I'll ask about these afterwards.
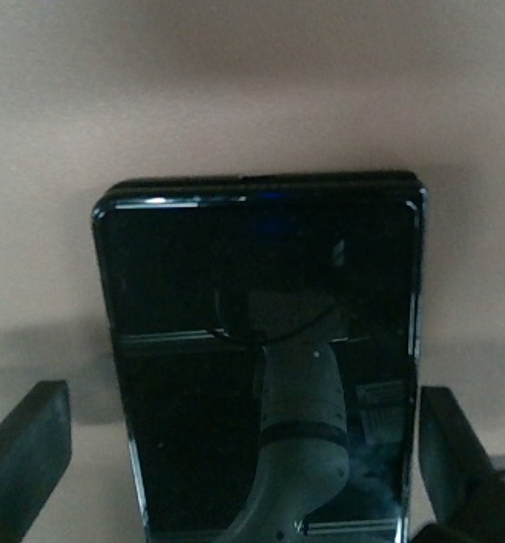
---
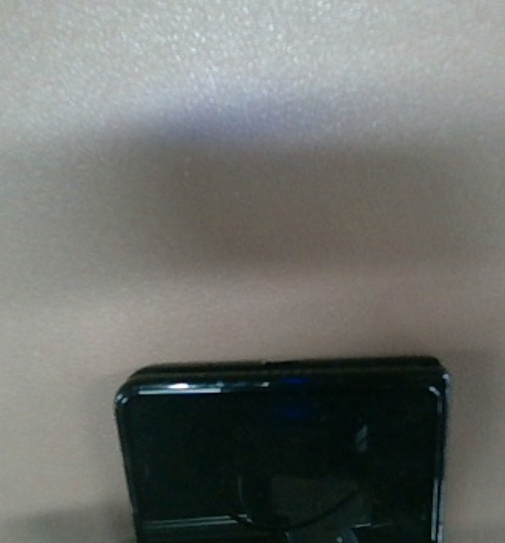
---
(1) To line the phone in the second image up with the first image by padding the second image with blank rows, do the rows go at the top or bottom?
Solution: Bottom.
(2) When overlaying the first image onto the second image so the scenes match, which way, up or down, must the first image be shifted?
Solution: Down.
